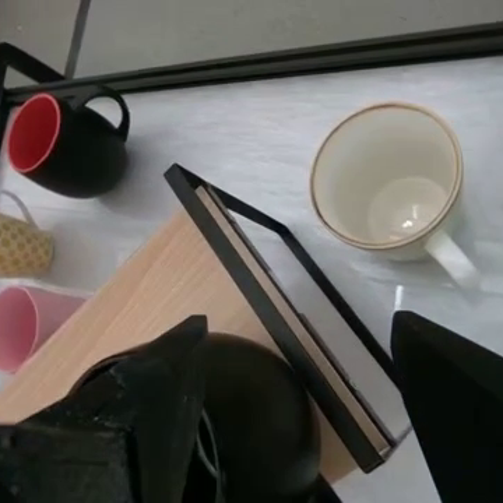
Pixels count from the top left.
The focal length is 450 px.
Scanning the photo from right to left, which object comes up first: the black mug seen at (250, 411) or the cream mug seen at (390, 176)?
The cream mug
A rangefinder aimed at the cream mug seen at (390, 176) accidentally measured the black mug seen at (250, 411) instead. Is the resulting reading for the cream mug seen at (390, 176) too low or too high?
Too low
If the arm drove the camera straight at either of the black mug seen at (250, 411) or the cream mug seen at (390, 176) at the same speed, which would leave more time to stop before impact?
The cream mug
Imagine looking back at the camera from the far side of the scene. Would the cream mug seen at (390, 176) be on your right or left compared to the black mug seen at (250, 411)?
Left
